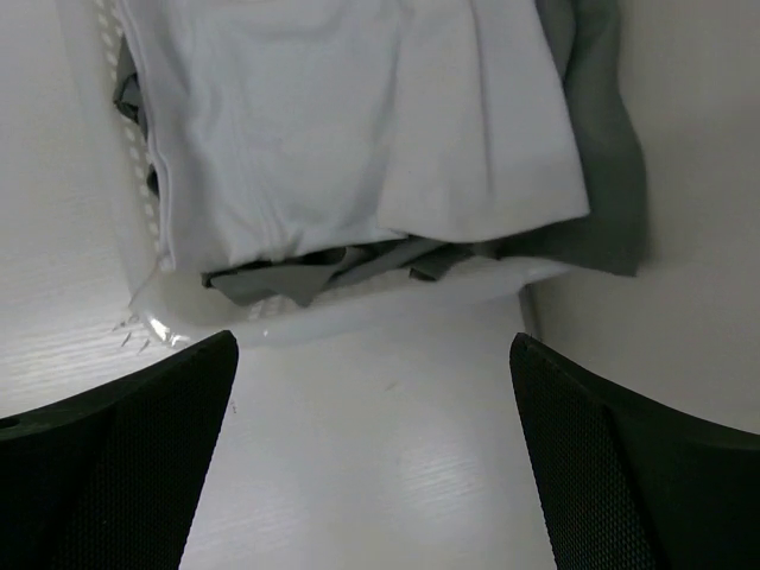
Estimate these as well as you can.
Work out how far left or right the cloth located at (x=439, y=195) is from the claw.
right: 0.030 m
Tell me whether the jaws would still fall short of the cloth located at (x=439, y=195) once pushed 0.06 m along their axis. True or false?
true
